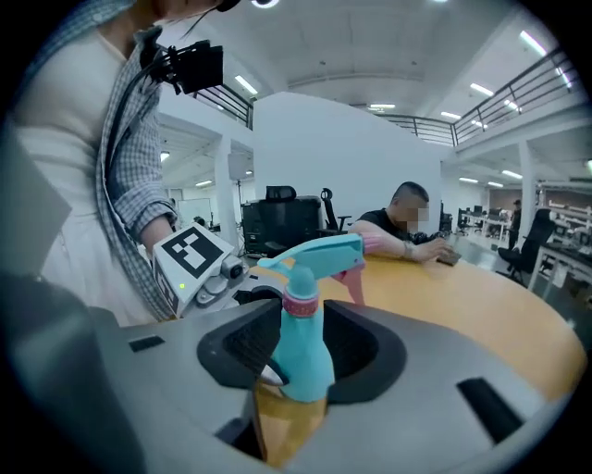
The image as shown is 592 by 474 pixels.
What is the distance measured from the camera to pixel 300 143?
7.716 feet

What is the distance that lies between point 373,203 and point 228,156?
246.1cm

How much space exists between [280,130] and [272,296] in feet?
10.260

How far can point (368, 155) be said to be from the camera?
2058mm

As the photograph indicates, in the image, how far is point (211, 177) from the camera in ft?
12.192

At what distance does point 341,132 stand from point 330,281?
264.8 cm

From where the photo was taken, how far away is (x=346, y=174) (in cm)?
223.6

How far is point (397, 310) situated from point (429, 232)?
285.9 centimetres

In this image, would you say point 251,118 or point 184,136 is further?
point 251,118

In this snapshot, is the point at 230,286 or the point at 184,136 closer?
the point at 230,286

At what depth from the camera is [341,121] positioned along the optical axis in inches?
80.83

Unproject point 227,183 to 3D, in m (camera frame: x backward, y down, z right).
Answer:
(-2.411, -0.949, -1.397)

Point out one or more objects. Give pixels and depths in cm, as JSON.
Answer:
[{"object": "pink collar", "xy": [301, 303], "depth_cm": 10.7}]

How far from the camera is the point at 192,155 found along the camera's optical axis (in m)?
2.871

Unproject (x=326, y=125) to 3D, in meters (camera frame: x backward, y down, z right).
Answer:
(-2.146, -1.963, 0.472)

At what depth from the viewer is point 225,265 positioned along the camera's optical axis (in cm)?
13.7

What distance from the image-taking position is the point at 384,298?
28.6cm

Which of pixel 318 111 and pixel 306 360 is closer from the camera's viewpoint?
pixel 306 360
